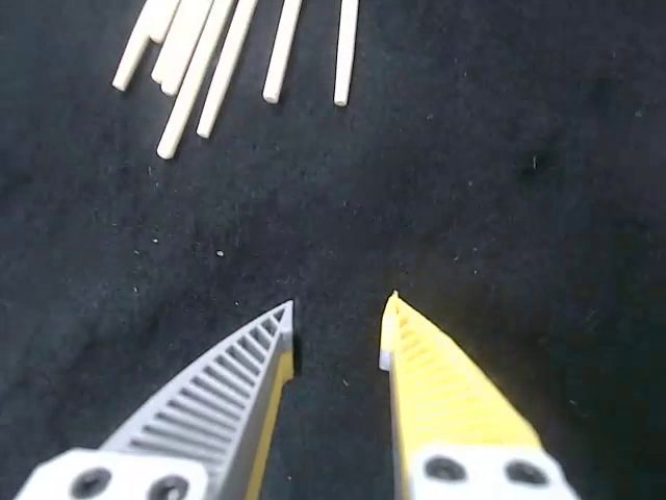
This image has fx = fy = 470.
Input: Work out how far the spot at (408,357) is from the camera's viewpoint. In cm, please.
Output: 10.9 cm
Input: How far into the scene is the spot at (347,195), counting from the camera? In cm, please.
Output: 17.0 cm
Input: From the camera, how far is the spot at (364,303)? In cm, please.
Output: 16.3 cm
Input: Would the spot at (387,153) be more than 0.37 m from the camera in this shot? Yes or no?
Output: No
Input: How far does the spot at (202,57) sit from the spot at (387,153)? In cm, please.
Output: 8.2 cm
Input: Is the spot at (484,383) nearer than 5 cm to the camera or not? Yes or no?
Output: No
